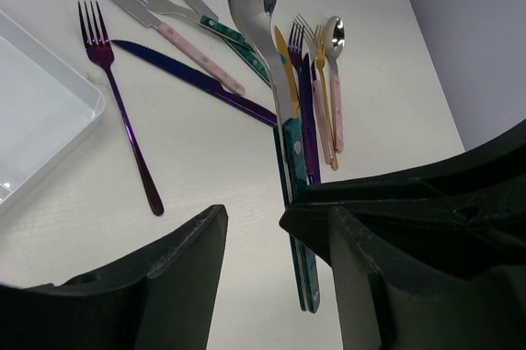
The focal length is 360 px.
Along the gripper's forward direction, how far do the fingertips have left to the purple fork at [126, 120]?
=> I'd say 6.7 inches.
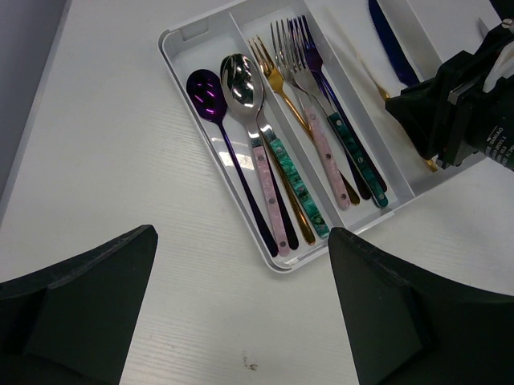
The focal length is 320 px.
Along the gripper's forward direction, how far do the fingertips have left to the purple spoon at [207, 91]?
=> I'd say 8.1 inches.
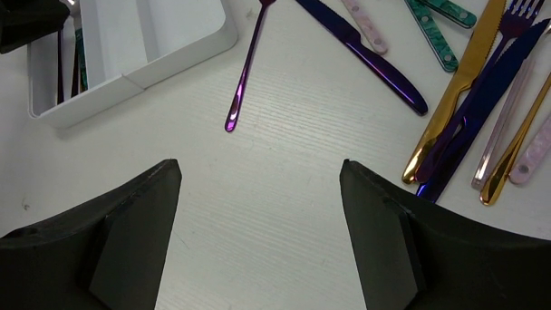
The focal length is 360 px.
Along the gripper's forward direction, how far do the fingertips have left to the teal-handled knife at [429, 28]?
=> I'd say 7.9 inches.
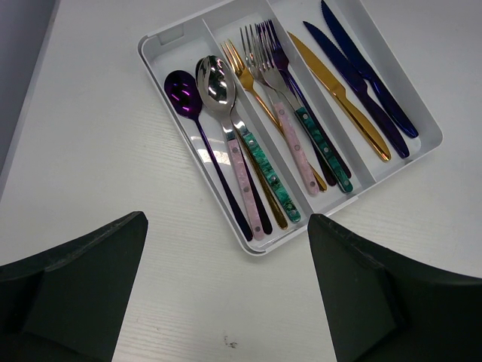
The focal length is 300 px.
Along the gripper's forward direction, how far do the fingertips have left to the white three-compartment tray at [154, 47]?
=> I'd say 10.0 inches.
